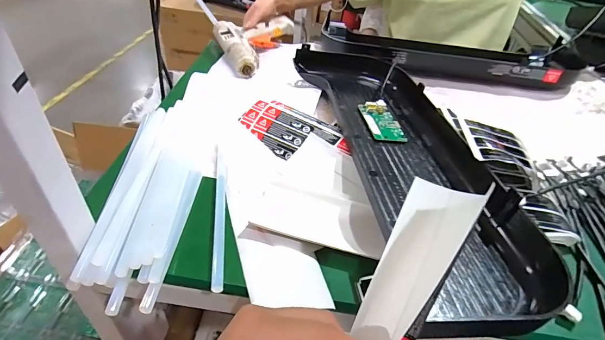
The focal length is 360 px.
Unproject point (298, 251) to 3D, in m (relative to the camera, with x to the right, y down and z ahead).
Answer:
(-0.005, 0.086, 0.379)

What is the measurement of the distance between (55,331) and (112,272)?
61.9 cm

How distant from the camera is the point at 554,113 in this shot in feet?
2.00

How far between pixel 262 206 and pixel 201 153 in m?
0.13

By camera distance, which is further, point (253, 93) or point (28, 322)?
point (28, 322)

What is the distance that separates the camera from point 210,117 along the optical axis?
21.13 inches

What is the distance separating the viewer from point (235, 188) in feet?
1.43

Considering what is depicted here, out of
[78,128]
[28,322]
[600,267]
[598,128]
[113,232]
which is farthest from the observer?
[78,128]

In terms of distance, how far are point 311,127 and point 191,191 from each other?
0.611 feet

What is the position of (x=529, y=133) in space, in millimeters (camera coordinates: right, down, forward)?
(335, -54, 550)

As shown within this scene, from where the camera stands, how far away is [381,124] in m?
0.53

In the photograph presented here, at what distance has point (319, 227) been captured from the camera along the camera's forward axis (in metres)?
0.41

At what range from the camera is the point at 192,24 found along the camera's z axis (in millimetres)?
1946

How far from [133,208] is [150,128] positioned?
159mm

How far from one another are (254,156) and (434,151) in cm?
24.3

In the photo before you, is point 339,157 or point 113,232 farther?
point 339,157

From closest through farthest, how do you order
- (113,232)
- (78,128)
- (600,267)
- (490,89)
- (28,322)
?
(113,232) → (600,267) → (490,89) → (28,322) → (78,128)

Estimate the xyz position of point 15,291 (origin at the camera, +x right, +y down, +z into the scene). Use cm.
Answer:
(-68.0, 28.9, 80.7)

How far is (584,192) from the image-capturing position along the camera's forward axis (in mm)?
469

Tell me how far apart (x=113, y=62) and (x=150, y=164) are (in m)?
2.31

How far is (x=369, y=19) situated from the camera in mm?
2108

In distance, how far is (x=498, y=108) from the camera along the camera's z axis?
0.61 m

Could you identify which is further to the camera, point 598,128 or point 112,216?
point 598,128
